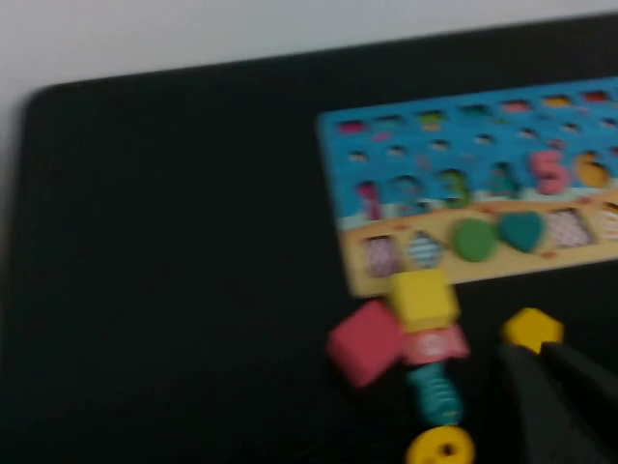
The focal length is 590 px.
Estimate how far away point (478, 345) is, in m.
0.426
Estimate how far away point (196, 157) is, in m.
0.519
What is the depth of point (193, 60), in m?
0.578
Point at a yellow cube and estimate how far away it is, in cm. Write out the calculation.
Position in the image: (423, 302)
Edges: (391, 305), (454, 294)
Size in the image = sqrt((454 - 391)^2 + (305 - 294)^2) = 64 px
Physical size: about 4.4 cm
Depth = focal length * physical size / size in the image = 590 * 4.4 / 64 = 40.6 cm
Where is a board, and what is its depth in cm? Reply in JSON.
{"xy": [519, 159], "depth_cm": 51.9}
